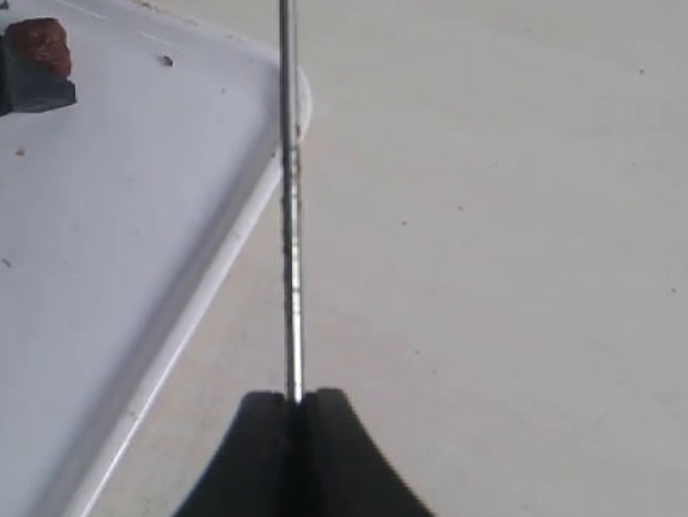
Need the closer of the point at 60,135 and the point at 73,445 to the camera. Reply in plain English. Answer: The point at 60,135 and the point at 73,445 differ in depth, and the closer of them is the point at 73,445.
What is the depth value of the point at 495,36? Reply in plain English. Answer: From the lens, the point at 495,36 is about 30.6 centimeters away.
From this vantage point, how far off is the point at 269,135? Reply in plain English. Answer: Looking through the camera, the point at 269,135 is about 29.0 centimeters away.
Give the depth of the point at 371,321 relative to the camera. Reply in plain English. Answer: Seen from the camera, the point at 371,321 lies at a depth of 26.3 centimeters.
